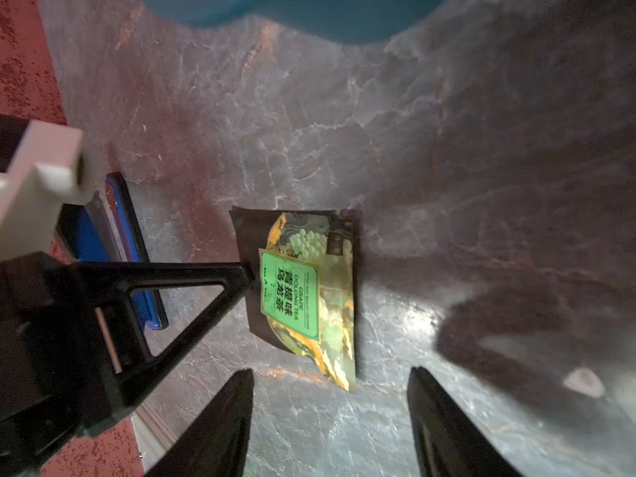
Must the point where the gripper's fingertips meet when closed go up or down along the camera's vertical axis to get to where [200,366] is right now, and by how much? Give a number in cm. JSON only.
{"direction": "down", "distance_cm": 6.2}

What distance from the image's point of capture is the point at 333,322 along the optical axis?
12.8cm

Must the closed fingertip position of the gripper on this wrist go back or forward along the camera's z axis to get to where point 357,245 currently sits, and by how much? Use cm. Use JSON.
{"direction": "forward", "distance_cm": 2.1}

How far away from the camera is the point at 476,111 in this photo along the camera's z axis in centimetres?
7.9

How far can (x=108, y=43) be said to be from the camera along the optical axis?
23.0 cm

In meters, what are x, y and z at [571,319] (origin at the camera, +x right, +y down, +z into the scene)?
(0.074, 0.022, 0.075)

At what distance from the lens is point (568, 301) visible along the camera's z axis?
0.246ft

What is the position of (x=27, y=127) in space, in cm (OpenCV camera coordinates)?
(-13.6, -4.8, 12.9)

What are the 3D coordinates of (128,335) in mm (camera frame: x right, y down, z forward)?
(-87, 41, 126)

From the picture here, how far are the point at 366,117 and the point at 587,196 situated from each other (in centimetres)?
7.0

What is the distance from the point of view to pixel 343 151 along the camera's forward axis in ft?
0.363

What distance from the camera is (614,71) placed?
6.0cm

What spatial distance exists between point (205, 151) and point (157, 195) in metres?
0.091

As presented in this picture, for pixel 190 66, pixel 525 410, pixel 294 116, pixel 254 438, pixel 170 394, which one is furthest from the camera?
pixel 170 394

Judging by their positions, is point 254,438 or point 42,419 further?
point 254,438

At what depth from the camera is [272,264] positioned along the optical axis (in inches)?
5.95

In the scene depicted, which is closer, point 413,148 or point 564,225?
point 564,225

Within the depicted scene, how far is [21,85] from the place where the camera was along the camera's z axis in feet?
1.212

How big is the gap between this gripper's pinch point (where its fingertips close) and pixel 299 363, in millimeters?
70

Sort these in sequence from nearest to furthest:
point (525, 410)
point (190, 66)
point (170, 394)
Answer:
point (525, 410) → point (190, 66) → point (170, 394)

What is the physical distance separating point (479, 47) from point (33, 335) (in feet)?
0.546

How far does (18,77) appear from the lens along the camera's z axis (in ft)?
1.203

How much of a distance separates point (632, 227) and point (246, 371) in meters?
0.116

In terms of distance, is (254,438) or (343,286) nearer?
(343,286)

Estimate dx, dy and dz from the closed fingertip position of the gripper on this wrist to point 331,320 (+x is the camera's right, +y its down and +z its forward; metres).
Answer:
(0.003, -0.013, 0.033)

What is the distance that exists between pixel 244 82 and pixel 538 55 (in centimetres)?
12.3

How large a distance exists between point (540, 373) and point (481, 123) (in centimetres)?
7.6
